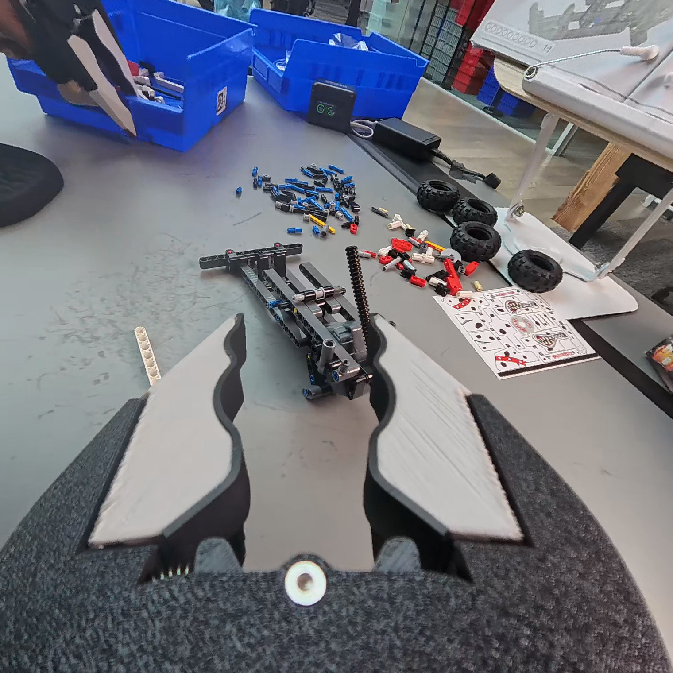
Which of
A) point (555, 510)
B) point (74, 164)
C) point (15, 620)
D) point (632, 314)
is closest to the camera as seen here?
point (15, 620)

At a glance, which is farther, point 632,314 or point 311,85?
point 311,85

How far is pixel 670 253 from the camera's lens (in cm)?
260.3

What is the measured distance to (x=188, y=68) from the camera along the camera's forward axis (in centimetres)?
38.3

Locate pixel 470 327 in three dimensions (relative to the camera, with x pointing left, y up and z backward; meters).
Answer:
(-0.127, 0.006, -0.355)

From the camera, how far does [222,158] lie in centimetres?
47.5

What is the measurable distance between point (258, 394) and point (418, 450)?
18.0 centimetres

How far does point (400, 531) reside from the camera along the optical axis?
7.0 centimetres

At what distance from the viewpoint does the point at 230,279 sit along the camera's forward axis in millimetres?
317

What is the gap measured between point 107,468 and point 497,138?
4.320 m

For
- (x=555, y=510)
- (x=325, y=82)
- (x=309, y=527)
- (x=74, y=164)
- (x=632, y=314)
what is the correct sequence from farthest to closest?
(x=325, y=82) → (x=632, y=314) → (x=74, y=164) → (x=309, y=527) → (x=555, y=510)

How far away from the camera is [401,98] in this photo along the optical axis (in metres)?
0.743

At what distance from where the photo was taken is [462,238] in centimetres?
42.6

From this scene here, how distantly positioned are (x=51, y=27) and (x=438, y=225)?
17.63 inches

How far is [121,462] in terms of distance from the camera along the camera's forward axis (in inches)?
2.74

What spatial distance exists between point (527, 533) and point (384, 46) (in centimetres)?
97.7

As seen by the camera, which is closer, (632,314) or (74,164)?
(74,164)

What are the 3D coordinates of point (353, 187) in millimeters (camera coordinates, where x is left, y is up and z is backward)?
(-20, 197, -491)

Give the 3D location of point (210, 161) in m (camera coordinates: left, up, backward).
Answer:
(0.165, 0.223, -0.461)

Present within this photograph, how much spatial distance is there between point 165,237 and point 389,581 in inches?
13.96

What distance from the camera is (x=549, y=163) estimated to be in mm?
3381

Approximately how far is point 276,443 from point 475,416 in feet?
0.522

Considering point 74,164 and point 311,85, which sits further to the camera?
point 311,85
